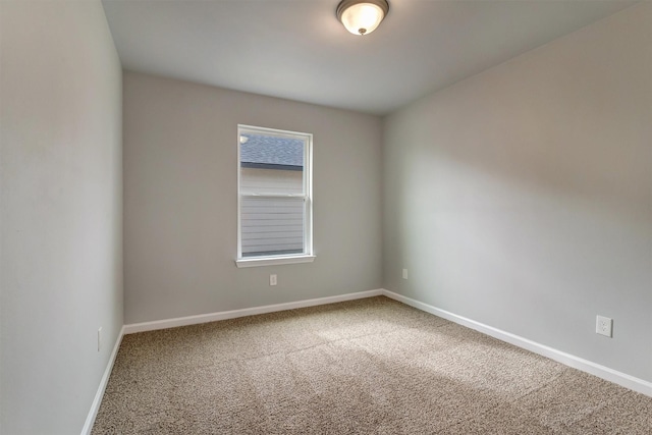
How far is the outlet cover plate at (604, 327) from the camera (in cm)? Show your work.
Opposite edges: (604, 316), (604, 336)
True span: about 13.4 cm
Apparent span = 336 - 316 = 20 px
Focal length: about 310 px
Distance from the camera = focal length * true span / apparent span = 310 * 13.4 / 20 = 207.7 cm
